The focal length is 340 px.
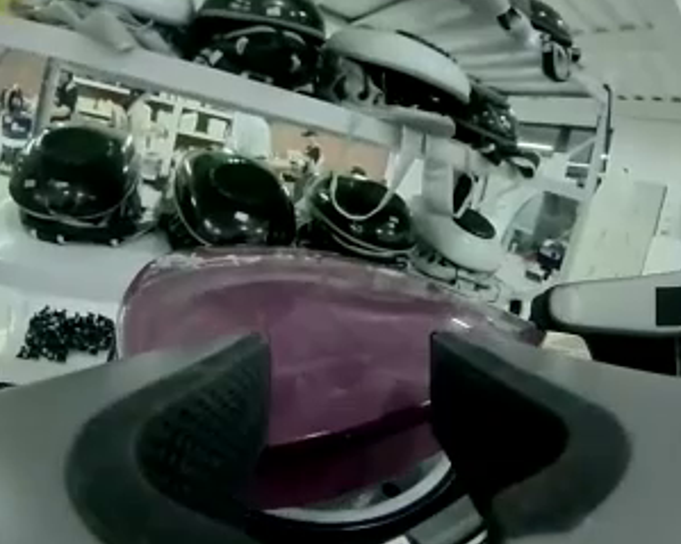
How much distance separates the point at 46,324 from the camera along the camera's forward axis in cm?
90.6

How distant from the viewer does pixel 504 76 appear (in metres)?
1.25

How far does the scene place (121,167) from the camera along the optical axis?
755mm

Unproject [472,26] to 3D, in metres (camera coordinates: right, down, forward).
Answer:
(0.429, -0.751, 0.849)

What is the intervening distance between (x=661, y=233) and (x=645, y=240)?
198mm

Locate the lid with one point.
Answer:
(294,338)

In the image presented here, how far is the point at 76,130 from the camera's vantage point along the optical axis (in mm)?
675

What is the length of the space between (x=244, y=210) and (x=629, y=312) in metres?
0.71

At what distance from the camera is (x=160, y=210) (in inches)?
32.72

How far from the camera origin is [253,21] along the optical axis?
494 mm

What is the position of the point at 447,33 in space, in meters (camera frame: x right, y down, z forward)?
(0.382, -0.809, 0.961)

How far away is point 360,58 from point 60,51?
605mm

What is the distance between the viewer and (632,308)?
14.4 centimetres

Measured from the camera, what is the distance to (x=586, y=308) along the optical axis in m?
0.16

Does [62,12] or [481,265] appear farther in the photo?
[481,265]

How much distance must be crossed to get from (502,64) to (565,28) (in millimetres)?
295

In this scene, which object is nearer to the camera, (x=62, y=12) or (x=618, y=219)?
(x=62, y=12)

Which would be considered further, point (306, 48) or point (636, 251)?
point (636, 251)
